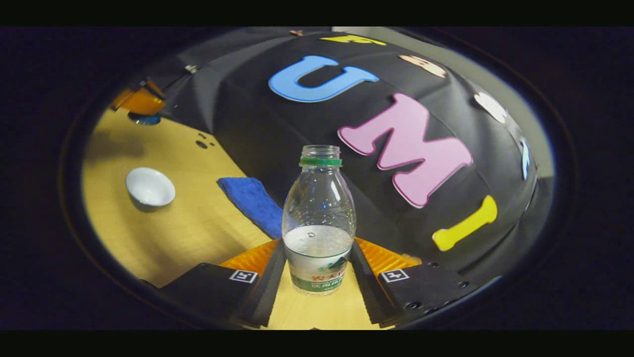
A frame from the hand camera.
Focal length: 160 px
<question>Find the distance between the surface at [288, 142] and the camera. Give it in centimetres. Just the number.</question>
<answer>55.1</answer>
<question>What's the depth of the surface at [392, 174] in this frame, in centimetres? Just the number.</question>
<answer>48.4</answer>
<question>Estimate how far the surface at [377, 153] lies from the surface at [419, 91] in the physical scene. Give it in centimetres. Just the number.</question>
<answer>40.5</answer>
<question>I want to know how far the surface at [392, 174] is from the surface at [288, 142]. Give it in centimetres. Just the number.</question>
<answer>37.7</answer>
